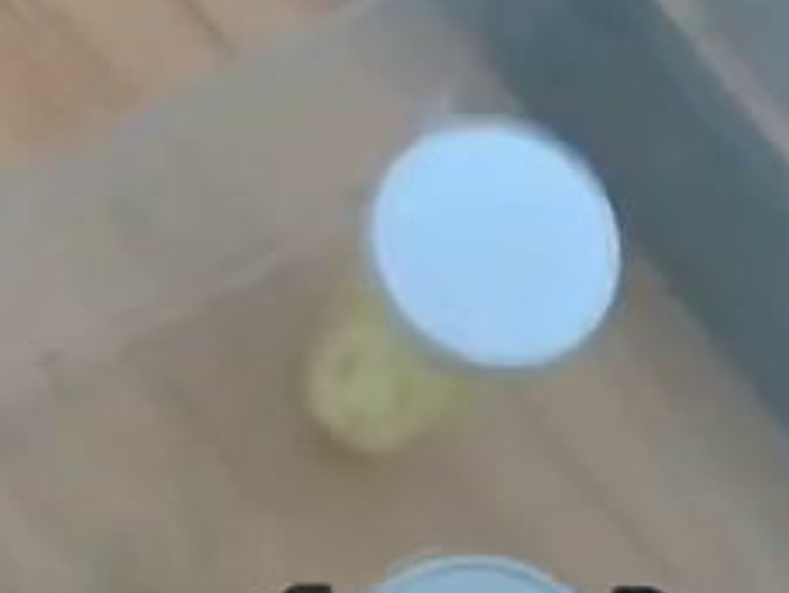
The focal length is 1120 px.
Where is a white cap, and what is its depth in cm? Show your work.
Position in the image: (497, 253)
Endpoints: (494, 118), (494, 367)
Span in pixels = 367 - 118 = 249 px
True span ≈ 2.6 cm
Depth = focal length · true span / span in pixels = 1120 · 2.6 / 249 = 11.7 cm
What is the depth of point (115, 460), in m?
0.167
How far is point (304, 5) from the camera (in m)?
0.184
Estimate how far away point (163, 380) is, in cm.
17.0
